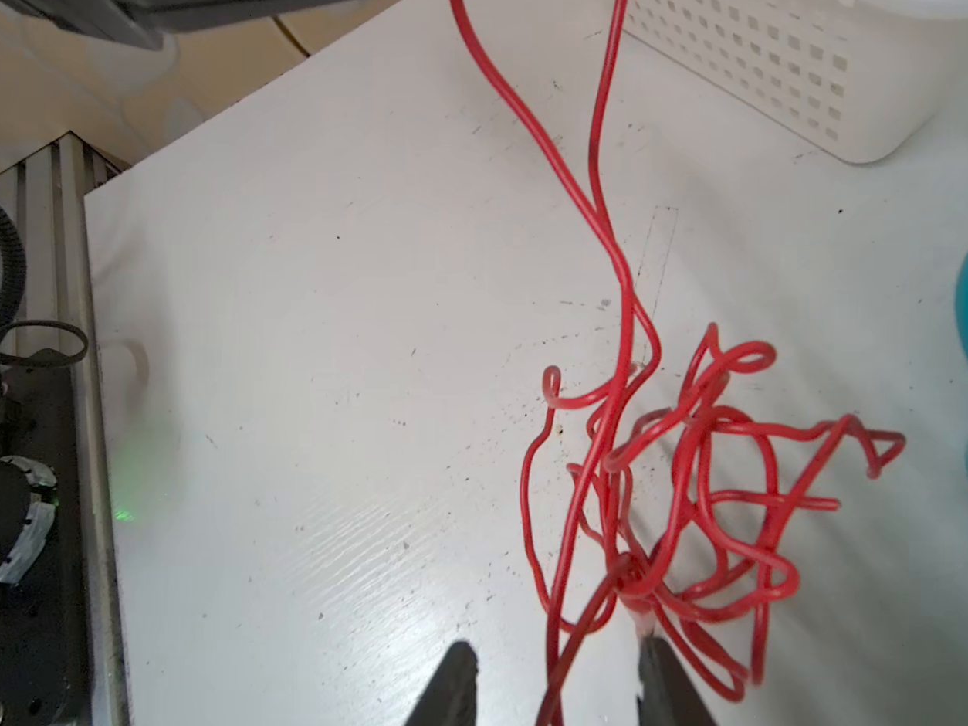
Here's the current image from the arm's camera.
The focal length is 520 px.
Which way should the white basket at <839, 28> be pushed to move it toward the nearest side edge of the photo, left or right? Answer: right
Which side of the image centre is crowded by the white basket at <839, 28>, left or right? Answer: right
